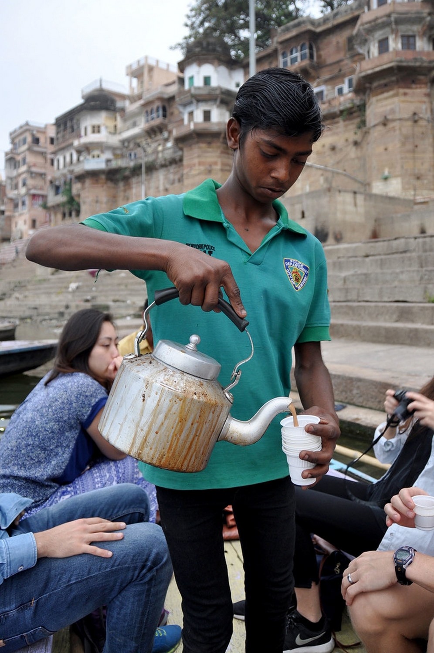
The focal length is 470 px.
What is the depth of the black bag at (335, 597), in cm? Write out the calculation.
Edges: (339, 550), (330, 629)
Physical size ≈ 36.9 cm
Size in the image = √((339 - 330)² + (629 - 550)²) = 80 px
Depth = focal length · physical size / size in the image = 470 · 36.9 / 80 = 216.8 cm
